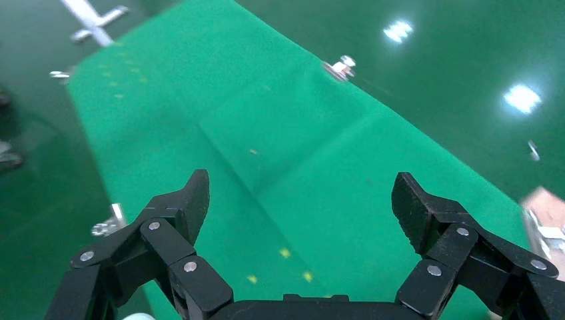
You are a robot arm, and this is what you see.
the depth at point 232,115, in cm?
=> Approximately 68.7 centimeters.
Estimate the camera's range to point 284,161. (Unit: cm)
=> Close to 59.6 centimeters.
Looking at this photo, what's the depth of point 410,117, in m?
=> The depth is 0.566 meters.
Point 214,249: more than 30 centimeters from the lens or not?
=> yes
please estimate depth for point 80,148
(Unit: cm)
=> It's about 79.1 centimeters away.
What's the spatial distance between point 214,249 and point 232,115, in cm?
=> I'd say 30.6 centimeters.
